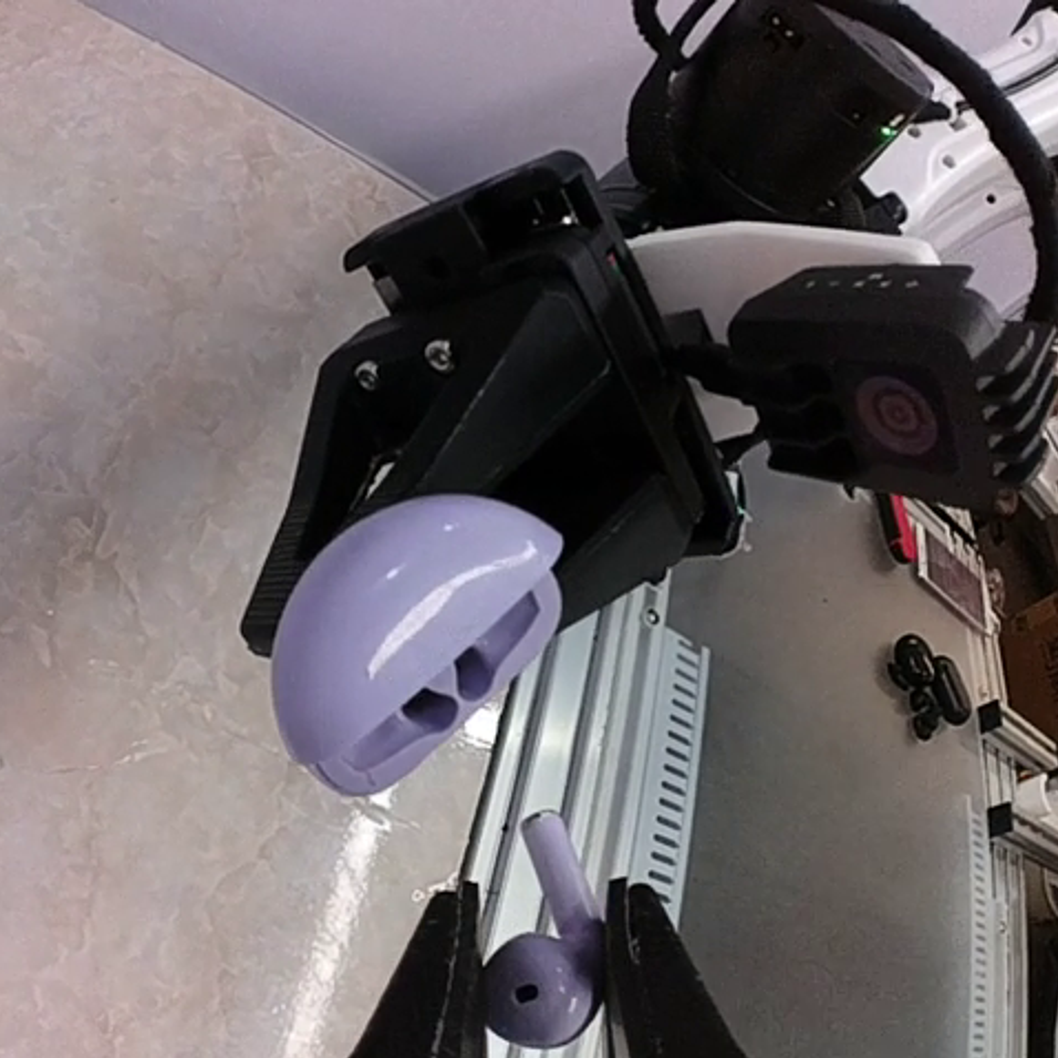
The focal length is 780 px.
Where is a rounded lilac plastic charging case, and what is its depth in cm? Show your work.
Pixel: (412, 638)
Endpoints: (283, 738), (525, 513)
Apparent size = √((525 − 283)² + (738 − 513)²) = 330 px
True size ≈ 4.2 cm
Distance from the camera = focal length × true size / apparent size = 780 × 4.2 / 330 = 9.9 cm
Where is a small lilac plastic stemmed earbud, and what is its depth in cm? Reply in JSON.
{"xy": [545, 974], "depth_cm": 8.3}
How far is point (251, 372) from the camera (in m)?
0.399
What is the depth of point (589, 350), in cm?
13.8
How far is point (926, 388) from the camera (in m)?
0.103
